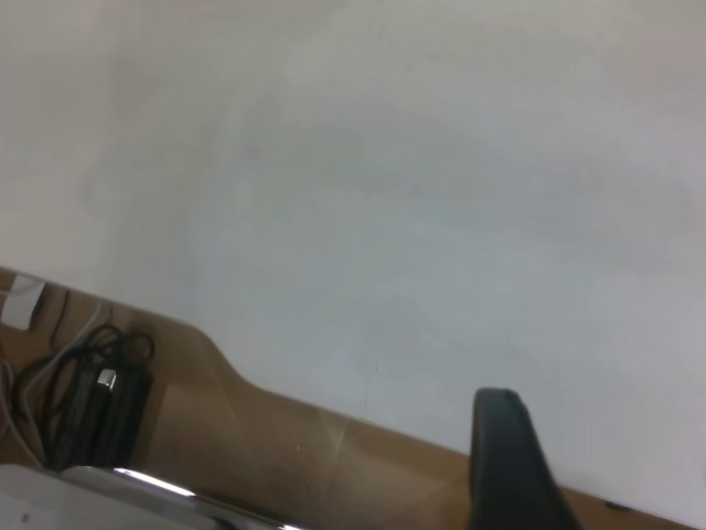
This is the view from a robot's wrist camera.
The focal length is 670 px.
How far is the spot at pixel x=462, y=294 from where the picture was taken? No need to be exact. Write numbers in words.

Forty-two centimetres.

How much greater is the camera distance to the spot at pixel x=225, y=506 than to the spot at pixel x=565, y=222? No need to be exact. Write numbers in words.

Eighty-eight centimetres.

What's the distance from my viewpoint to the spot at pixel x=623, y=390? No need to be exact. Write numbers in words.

Forty centimetres.

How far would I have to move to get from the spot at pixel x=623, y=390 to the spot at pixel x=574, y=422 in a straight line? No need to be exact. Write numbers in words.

Three centimetres.

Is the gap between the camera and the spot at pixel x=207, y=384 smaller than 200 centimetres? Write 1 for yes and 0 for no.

1

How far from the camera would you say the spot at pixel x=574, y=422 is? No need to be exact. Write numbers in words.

Thirty-nine centimetres.

